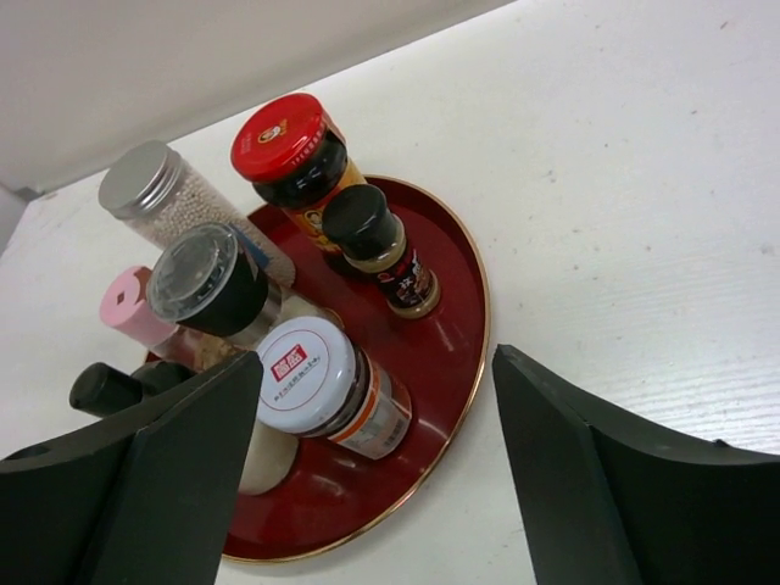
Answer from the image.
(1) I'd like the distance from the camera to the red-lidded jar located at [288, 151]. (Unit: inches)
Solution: Close to 10.8 in.
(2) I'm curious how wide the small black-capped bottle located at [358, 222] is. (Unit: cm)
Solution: Something like 3.4 cm.
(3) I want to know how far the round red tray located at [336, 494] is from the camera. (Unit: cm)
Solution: Close to 30.9 cm.
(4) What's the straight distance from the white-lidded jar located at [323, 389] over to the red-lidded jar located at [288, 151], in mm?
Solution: Straight line: 136 mm.
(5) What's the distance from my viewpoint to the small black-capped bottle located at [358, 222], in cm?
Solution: Roughly 26.6 cm from the viewpoint.
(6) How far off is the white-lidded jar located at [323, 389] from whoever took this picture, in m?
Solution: The depth is 0.236 m.
